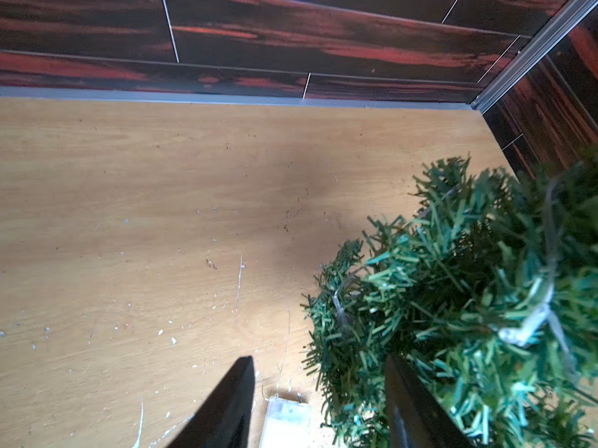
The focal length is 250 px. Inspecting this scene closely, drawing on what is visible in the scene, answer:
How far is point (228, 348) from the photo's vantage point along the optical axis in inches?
12.49

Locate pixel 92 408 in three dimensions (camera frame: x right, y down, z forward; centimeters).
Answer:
(-21.4, 17.9, 27.3)

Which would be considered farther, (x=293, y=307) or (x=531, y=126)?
(x=531, y=126)

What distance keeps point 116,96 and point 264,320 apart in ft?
1.320

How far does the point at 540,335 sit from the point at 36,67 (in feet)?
1.923

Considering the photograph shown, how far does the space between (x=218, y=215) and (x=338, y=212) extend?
193 millimetres

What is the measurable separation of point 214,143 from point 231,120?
0.056 meters

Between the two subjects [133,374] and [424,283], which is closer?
[424,283]

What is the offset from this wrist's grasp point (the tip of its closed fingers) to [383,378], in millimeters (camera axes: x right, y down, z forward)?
(37, 22, 30)

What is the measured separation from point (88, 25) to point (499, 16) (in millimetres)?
673

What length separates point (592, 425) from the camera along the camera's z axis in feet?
1.224

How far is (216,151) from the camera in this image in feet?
1.381

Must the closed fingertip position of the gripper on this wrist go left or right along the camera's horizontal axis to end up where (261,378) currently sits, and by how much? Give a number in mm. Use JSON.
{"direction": "left", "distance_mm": 52}

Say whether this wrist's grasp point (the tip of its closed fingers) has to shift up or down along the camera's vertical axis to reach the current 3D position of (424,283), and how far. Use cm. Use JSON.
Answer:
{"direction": "up", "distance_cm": 2.3}

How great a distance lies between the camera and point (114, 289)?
318 mm

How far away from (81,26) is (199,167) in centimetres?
20.5

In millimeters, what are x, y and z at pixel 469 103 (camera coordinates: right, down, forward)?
(466, -308, 660)

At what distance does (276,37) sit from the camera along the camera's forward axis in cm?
40.3

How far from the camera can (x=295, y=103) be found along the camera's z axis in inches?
19.70

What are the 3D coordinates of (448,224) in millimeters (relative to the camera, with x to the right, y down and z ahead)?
(75, 0, 121)

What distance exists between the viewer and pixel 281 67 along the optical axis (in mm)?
453

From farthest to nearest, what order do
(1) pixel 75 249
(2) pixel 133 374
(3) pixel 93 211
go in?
(3) pixel 93 211
(1) pixel 75 249
(2) pixel 133 374

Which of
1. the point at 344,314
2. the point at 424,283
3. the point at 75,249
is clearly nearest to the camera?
the point at 424,283

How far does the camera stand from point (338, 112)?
20.31 inches

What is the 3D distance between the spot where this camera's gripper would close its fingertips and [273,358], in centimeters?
25.6

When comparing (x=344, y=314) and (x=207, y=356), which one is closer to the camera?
(x=344, y=314)

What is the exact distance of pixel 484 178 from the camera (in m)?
0.118
